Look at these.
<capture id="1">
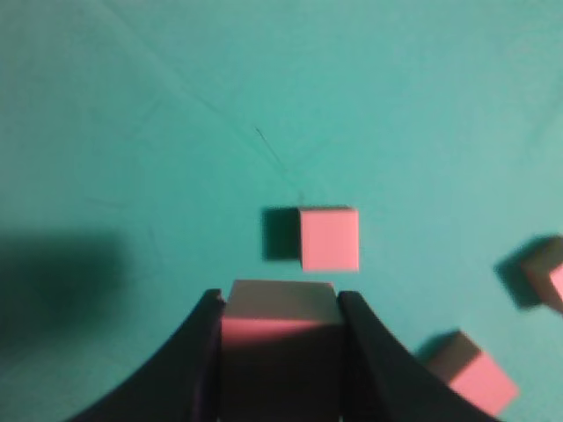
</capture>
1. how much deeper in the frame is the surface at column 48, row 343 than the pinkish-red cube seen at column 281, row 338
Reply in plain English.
That's about 15.6 centimetres.
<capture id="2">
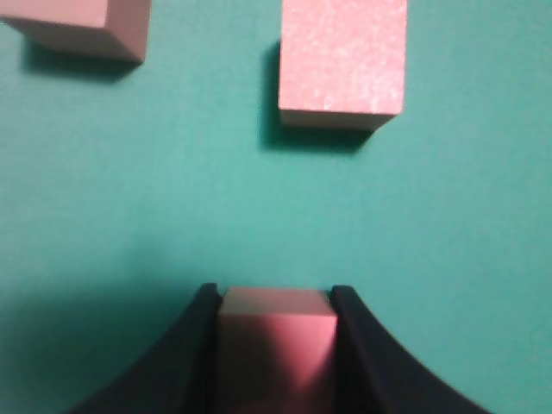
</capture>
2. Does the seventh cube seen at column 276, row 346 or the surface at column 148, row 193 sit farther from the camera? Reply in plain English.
The surface at column 148, row 193, it's more distant.
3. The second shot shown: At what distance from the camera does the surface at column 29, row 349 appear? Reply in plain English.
I'd estimate 14.5 centimetres.
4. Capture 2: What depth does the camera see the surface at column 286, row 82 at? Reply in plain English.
The camera is 11.4 centimetres from the surface at column 286, row 82.
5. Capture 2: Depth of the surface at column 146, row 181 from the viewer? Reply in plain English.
It's 14.4 centimetres away.
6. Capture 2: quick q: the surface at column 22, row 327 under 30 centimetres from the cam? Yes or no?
yes
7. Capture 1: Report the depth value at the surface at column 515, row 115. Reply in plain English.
26.6 centimetres from the camera.
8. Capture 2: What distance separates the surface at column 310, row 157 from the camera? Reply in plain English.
Close to 14.3 centimetres.
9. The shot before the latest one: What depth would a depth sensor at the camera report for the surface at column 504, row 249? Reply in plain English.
It's roughly 26.6 centimetres from the lens.
